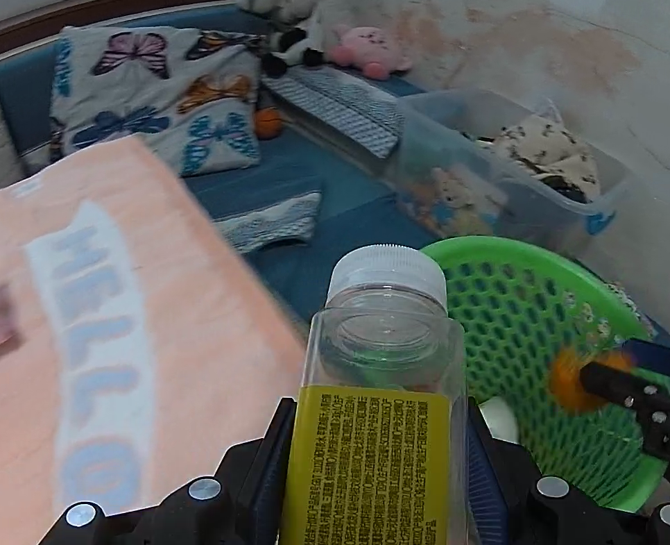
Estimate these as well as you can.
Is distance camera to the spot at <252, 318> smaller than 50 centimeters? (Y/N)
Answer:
Y
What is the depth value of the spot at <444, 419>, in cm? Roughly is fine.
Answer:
Somewhere near 9 centimeters.
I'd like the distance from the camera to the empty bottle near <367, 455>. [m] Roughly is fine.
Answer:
0.09 meters or so.
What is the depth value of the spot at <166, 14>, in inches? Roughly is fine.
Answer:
The camera is 42 inches from the spot at <166, 14>.
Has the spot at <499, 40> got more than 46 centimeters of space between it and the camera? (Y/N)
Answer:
Y
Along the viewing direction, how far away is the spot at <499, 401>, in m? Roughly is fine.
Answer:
0.45 meters, roughly.
